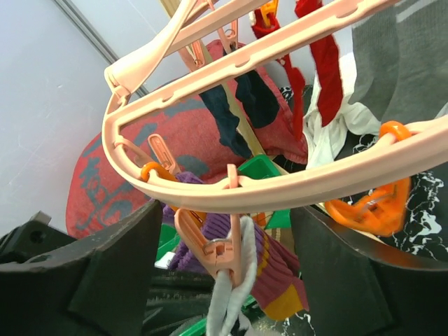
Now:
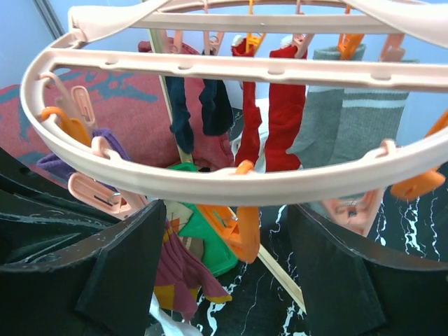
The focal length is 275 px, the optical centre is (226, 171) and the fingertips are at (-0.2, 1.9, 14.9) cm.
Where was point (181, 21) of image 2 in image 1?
[196, 30]
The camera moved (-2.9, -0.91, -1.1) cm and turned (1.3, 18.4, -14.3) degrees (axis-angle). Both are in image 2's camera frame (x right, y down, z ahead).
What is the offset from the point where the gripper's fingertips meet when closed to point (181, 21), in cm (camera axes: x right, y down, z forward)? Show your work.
Same point in image 1: (196, 30)
Lens distortion: small
With the camera's turn undone = (196, 30) rotated by (-1.3, -18.4, 14.3) degrees = (141, 14)
Parallax in x = 141 − 181 = -40 px
Pixels from centre = 141 − 226 = -85 px
Depth = (focal length × move right − pixels from centre × move ahead) ÷ parallax = (275 × (-2.9) − (-85) × (-1.1)) ÷ (-40) = (-797.5 − 93.5) ÷ (-40) = -891 ÷ (-40) = 22.3 cm
Right of the camera = (x − centre x) × depth ÷ focal length = (181 − 226) × 22.3 ÷ 275 = -3.6 cm
Down from the camera = (y − centre y) × depth ÷ focal length = (21 − 171) × 22.3 ÷ 275 = -12.2 cm
From the fingertips = (right, down, depth) − fingertips = (-3.6, -12.2, 22.3) − (-0.2, 1.9, 14.9) = (-3.4, -14.1, 7.4) cm
Would the fingertips close on that exact spot? no
